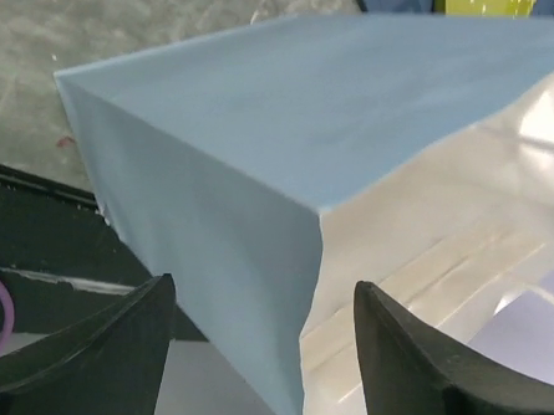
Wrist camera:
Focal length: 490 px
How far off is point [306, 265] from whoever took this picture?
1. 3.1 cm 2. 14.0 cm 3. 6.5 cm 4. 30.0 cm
2
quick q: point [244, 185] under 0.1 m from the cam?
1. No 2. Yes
1
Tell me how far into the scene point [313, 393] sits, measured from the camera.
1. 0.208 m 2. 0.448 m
1
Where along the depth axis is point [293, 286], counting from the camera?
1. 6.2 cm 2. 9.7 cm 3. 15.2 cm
3
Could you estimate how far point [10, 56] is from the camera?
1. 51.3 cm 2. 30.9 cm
2
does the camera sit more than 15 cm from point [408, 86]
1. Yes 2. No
1
